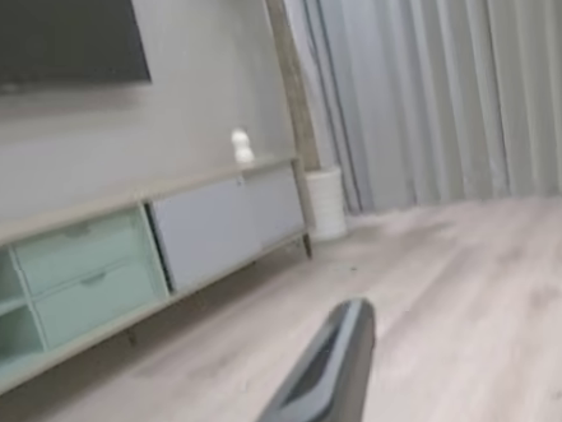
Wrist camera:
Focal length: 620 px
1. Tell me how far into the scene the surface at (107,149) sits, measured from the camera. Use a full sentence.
The image puts the surface at (107,149) at a depth of 2.63 m.
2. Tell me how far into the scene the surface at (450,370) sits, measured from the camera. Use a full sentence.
The image puts the surface at (450,370) at a depth of 1.52 m.
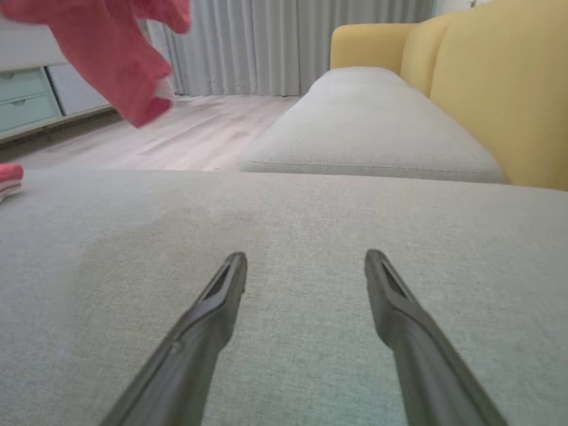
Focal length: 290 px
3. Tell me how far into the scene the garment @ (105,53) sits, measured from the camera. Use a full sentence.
The image puts the garment @ (105,53) at a depth of 0.23 m.
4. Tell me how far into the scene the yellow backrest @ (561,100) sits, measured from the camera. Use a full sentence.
The image puts the yellow backrest @ (561,100) at a depth of 0.45 m.
